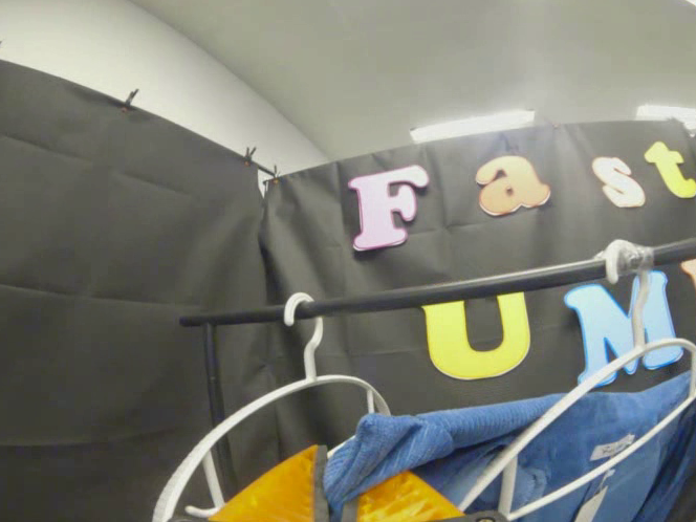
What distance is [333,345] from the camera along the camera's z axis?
97.2 centimetres

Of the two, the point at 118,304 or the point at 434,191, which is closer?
the point at 118,304

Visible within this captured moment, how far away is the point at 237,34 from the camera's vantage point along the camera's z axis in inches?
57.51

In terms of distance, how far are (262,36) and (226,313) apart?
2.00 m

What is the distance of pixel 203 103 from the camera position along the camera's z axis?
1.42 meters

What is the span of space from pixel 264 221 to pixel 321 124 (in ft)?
5.91

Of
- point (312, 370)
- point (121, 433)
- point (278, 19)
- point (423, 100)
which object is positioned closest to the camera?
point (312, 370)

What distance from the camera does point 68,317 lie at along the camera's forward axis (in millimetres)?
527

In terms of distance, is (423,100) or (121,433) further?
(423,100)

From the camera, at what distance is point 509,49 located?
65.05 inches

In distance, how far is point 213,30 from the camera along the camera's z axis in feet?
4.54

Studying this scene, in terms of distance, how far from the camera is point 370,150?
3113 millimetres

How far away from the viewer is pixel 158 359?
69.8cm

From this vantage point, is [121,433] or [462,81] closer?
[121,433]

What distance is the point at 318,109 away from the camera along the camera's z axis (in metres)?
2.39

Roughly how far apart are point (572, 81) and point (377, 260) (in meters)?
2.51

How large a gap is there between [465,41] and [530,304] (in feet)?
6.40

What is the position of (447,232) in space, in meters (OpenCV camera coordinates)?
(0.316, -0.105, 1.030)

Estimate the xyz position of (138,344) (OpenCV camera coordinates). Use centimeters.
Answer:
(-49.7, 22.4, 66.4)

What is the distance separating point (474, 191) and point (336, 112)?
1.84 meters

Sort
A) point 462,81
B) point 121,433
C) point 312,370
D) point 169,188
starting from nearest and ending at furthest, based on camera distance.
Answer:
point 312,370 < point 121,433 < point 169,188 < point 462,81

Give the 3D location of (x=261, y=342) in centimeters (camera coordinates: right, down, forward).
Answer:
(-27.2, 29.2, 100.5)

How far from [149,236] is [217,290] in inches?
10.93
